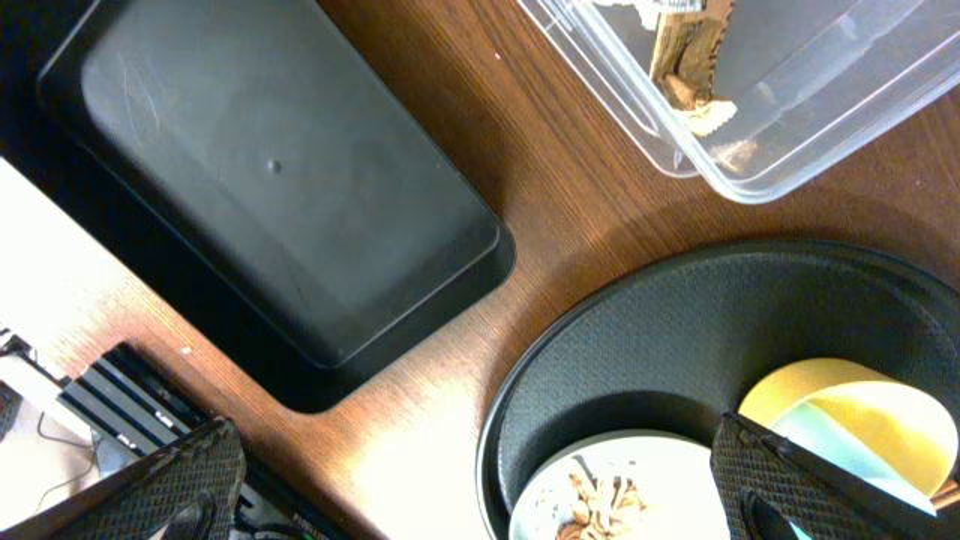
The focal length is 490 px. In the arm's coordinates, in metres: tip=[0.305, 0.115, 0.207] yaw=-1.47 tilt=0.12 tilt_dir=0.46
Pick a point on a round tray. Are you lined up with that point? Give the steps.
Round tray: pixel (651, 360)
Spot straight below the gripper: (495, 205)
Offset right in the picture: about 0.108 m
Offset up in the picture: about -0.105 m
Picture right, in the arm's axes = (cos(yaw), sin(yaw)) = (cos(-1.47), sin(-1.47)) = (0.101, -0.995)
Picture up, in the arm's axes = (-sin(yaw), cos(yaw)) = (0.995, 0.101)
Move = offset right * picture right + offset up * picture up = 0.108 * (0.101, -0.995) + (-0.105) * (0.995, 0.101) = (-0.094, -0.118) m
Target = tip + move = (0.305, 0.115) + (-0.094, -0.118) = (0.211, -0.003) m
Distance to move = sqrt((-0.094)^2 + (-0.118)^2) = 0.151 m
Lined up (within 0.02 m)? 0.151 >= 0.02, so no
